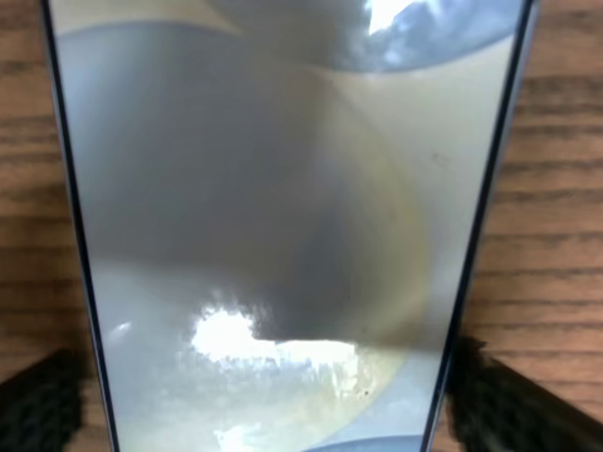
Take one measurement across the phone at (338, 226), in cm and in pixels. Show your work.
True size ~ 8.2 cm
Opposite edges: (76, 226), (480, 226)
Size in the image = 480 - 76 = 404 px
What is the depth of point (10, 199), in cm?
8.3
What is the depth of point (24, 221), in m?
0.085
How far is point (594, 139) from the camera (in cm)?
7.6
